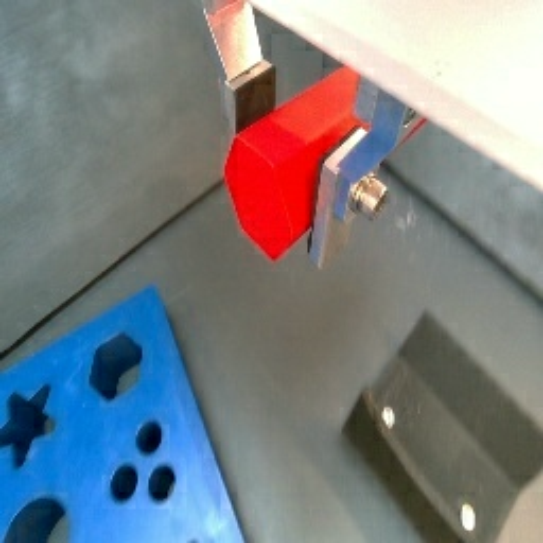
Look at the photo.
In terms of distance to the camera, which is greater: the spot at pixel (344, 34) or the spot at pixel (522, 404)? The spot at pixel (522, 404).
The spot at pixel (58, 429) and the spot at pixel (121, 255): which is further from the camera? The spot at pixel (121, 255).
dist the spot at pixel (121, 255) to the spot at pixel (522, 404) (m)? 0.408 meters.
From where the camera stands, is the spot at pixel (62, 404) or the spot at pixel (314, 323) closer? The spot at pixel (62, 404).
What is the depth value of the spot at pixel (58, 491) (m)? 0.226 meters.
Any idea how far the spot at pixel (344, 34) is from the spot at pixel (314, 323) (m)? 0.270 meters.
